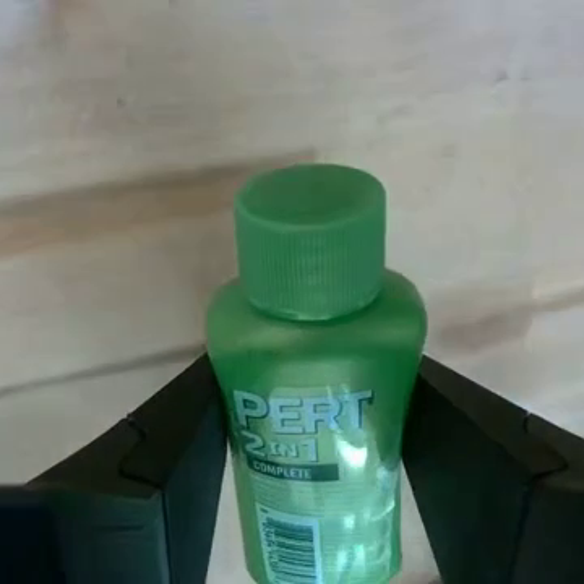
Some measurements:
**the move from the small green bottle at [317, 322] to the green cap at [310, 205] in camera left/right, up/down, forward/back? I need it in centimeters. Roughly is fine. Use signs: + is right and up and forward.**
0, 2, 0

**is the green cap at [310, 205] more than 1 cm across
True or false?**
True

